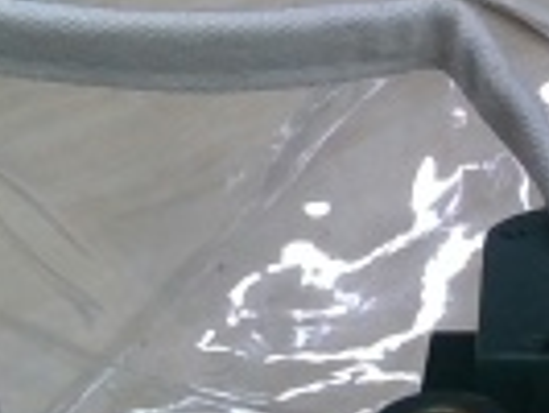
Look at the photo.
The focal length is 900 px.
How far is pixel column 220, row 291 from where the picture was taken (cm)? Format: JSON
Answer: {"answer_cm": 31.3}
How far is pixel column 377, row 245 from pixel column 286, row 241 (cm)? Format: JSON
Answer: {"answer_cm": 3.1}
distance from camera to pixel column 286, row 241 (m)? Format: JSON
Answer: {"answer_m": 0.318}
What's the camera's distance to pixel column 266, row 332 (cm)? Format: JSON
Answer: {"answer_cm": 30.5}
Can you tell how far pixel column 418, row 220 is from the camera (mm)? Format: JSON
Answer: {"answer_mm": 317}
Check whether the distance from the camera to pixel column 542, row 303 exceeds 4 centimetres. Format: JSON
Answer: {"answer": true}
